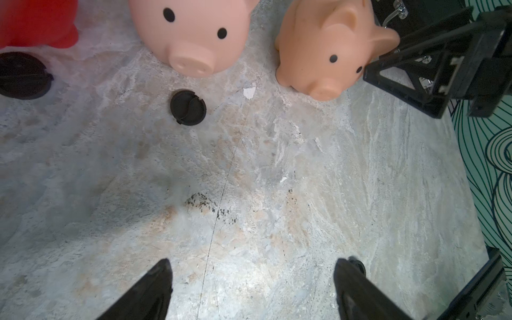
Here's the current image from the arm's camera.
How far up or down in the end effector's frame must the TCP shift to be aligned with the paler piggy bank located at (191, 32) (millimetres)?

Up 109 millimetres.

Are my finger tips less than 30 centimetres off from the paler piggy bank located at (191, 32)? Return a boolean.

True

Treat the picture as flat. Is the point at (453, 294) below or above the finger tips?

Below.

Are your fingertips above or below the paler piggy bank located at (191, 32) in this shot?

Below.

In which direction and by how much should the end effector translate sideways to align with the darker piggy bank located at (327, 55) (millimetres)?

Right 79 millimetres.

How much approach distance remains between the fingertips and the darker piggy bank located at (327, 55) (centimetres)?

15.2 centimetres.

